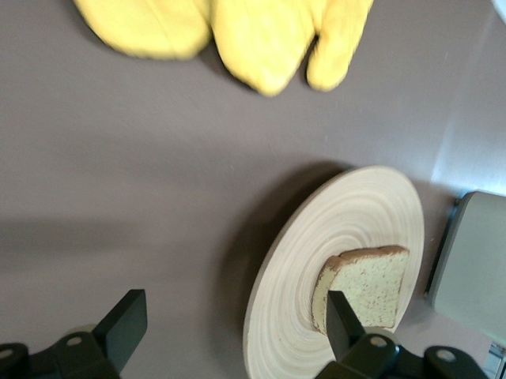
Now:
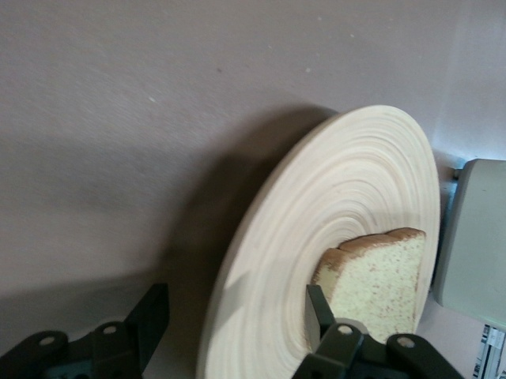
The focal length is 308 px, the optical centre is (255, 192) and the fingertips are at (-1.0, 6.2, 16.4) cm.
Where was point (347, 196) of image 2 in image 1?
[348, 221]
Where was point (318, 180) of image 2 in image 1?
[326, 212]
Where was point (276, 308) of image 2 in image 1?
[292, 290]
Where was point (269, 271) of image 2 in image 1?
[290, 267]
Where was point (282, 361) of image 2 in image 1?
[294, 326]
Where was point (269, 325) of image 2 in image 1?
[287, 301]
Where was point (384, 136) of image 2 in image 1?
[377, 185]
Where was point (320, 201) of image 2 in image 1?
[327, 225]
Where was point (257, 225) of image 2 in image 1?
[284, 240]
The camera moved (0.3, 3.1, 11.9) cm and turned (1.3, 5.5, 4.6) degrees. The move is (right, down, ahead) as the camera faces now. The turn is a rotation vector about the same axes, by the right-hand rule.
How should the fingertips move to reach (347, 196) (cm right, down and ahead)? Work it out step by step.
In image 1: (348, 221)
Lens distortion: small
Without the rotation = (348, 221) rotated by (-1.3, -5.5, -4.6) degrees = (319, 221)
Disparity in x = 319 - 347 = -28 px
Pixels from centre = 319 - 255 = 64 px
Depth = (focal length * move right - pixels from centre * move ahead) / disparity = (308 * 0.3 - 64 * 11.9) / (-28) = (92.4 - 761.6) / (-28) = -669.2 / (-28) = 23.9 cm
Right of the camera = (x - centre x) * depth / focal length = (347 - 255) * 23.9 / 308 = 7.1 cm
Down from the camera = (y - centre y) * depth / focal length = (196 - 192) * 23.9 / 308 = 0.3 cm
Offset = (right, down, depth) - fingertips = (7.1, 0.3, 23.9) - (-1.0, 6.2, 16.4) = (8.1, -5.9, 7.5) cm
Would the fingertips close on that exact spot? no
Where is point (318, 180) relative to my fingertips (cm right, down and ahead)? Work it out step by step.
In image 1: (326, 212)
Lens distortion: small
Without the rotation = (326, 212) rotated by (-1.3, -5.5, -4.6) degrees = (297, 214)
Disparity in y = 214 - 180 = 34 px
Pixels from centre = 214 - 192 = 22 px
Depth = (focal length * move down - pixels from centre * move ahead) / disparity = (308 * 3.1 - 22 * 11.9) / 34 = (954.8 - 261.8) / 34 = 693 / 34 = 20.4 cm
Right of the camera = (x - centre x) * depth / focal length = (318 - 255) * 20.4 / 308 = 4.2 cm
Down from the camera = (y - centre y) * depth / focal length = (180 - 192) * 20.4 / 308 = -0.8 cm
Offset = (right, down, depth) - fingertips = (4.2, -0.8, 20.4) - (-1.0, 6.2, 16.4) = (5.2, -7.0, 4.0) cm
Would the fingertips close on that exact spot? no
